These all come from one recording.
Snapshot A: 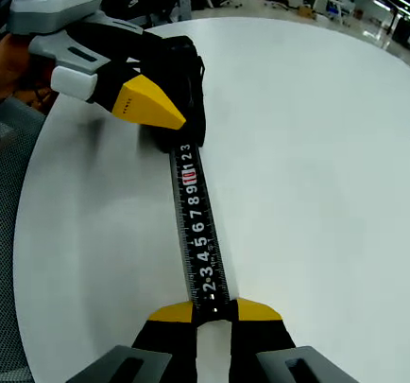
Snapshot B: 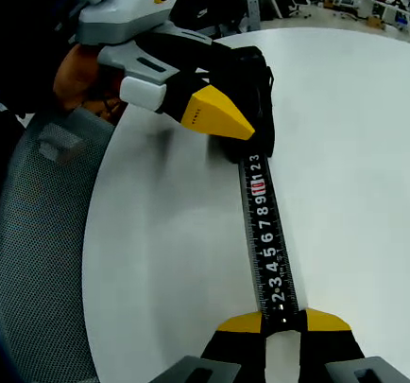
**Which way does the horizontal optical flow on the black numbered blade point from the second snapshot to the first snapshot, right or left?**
Left.

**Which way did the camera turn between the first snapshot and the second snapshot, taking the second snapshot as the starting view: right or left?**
Right.

